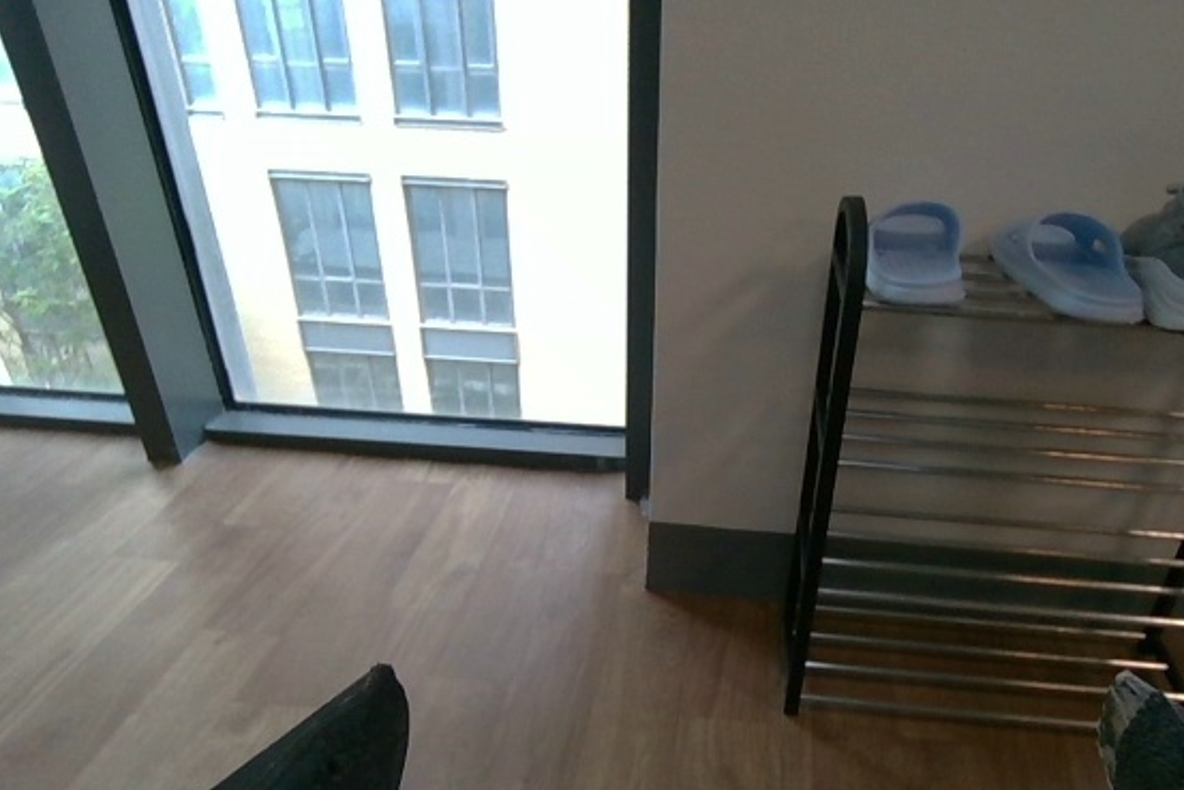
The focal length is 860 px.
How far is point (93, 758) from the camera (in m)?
0.88
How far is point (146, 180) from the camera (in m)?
1.34
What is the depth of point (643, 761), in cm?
89.4
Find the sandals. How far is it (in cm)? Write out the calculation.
Location: (1067, 268)
Edge pixels: (993, 255), (1129, 272)
Span in the image = sqrt((1129 - 993)^2 + (272 - 255)^2) = 137 px
Real span ≈ 11.6 cm
Depth = focal length * real span / span in the image = 860 * 11.6 / 137 = 72.8 cm
